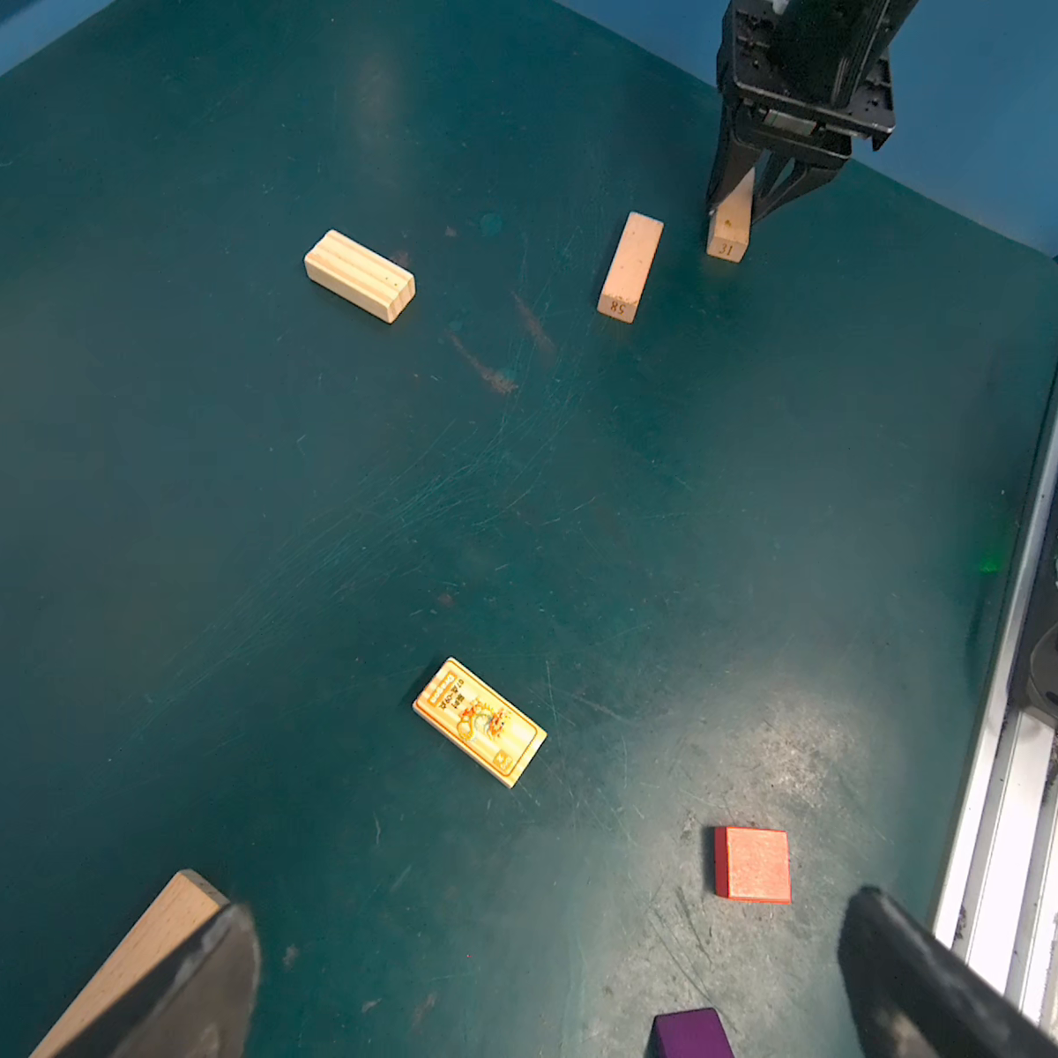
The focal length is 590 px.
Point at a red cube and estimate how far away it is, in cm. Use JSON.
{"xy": [752, 853], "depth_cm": 27.9}
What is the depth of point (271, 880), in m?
0.261
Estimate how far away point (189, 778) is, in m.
0.269
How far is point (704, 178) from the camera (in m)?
0.448
